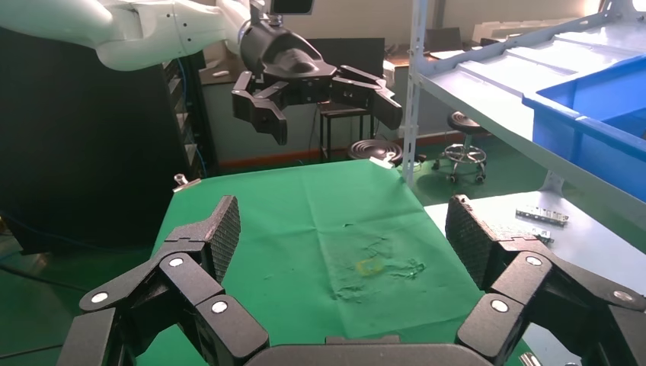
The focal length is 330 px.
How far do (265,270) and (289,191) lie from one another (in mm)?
268

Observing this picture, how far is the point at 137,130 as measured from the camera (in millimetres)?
1680

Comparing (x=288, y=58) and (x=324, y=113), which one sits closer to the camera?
(x=288, y=58)

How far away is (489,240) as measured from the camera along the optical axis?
115 mm

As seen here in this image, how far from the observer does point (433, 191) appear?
2.384 m

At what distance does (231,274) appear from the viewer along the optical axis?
61.4cm

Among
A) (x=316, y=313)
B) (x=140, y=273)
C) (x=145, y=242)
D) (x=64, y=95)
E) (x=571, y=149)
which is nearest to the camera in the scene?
(x=140, y=273)

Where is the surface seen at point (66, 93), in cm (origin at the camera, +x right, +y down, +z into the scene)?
(-120.4, -43.5, 153.2)

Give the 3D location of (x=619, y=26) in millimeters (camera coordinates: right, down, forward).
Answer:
(616, -335, 690)

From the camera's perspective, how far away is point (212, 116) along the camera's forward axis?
241.9cm

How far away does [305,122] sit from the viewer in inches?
101.39

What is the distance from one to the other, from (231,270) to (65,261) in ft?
6.102

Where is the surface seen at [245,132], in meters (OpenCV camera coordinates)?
(-0.606, -0.415, 2.534)

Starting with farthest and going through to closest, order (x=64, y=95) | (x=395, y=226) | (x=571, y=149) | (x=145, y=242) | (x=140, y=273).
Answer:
(x=145, y=242) → (x=64, y=95) → (x=395, y=226) → (x=571, y=149) → (x=140, y=273)

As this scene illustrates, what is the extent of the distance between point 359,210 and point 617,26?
66.8cm

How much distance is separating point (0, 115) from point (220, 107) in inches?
46.33

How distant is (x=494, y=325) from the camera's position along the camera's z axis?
7.4cm

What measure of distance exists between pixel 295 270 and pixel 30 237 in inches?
78.23

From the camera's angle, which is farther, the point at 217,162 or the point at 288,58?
the point at 217,162

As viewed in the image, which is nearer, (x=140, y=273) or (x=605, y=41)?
(x=140, y=273)

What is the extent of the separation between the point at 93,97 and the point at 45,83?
18.9 cm

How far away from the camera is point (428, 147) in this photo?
2856 millimetres

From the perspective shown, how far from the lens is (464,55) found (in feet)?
2.304
